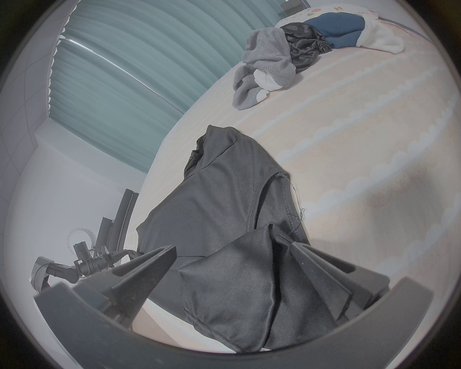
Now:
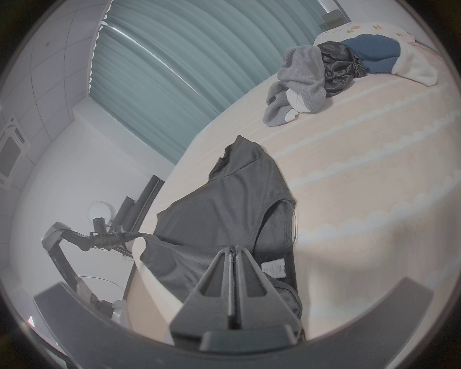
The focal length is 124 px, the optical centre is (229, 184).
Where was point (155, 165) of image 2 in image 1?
[126, 177]
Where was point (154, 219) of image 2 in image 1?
[135, 235]
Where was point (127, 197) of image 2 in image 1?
[103, 218]
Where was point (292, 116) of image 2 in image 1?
[263, 95]
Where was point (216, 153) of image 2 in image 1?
[188, 149]
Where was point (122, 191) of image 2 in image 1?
[97, 212]
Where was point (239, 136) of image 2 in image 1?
[210, 126]
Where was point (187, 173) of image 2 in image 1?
[160, 177]
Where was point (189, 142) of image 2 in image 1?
[157, 148]
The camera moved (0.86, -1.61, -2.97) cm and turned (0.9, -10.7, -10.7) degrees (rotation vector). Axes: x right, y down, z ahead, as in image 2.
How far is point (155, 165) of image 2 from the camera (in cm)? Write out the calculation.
Match in image 1: (126, 177)
Lens distortion: too large to triangulate
Depth by eye ≈ 224.9 cm
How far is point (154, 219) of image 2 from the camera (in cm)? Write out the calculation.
Match in image 1: (135, 235)
Lens distortion: too large to triangulate
Depth by eye ≈ 64.6 cm
